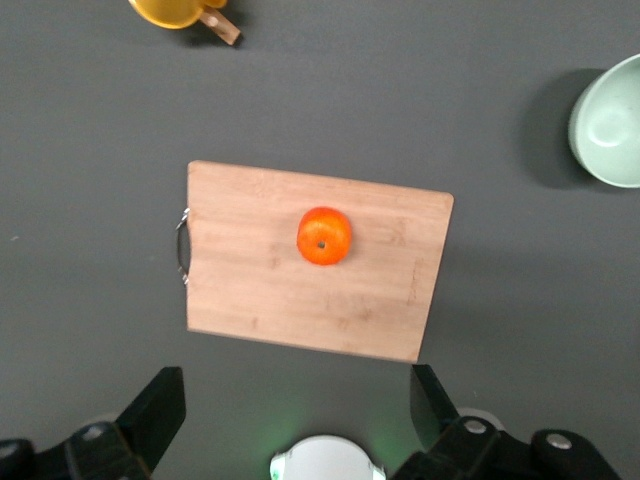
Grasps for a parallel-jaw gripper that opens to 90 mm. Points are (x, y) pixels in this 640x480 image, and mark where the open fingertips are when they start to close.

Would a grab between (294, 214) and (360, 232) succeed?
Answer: Yes

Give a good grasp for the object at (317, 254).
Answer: [[291, 227], [358, 243]]

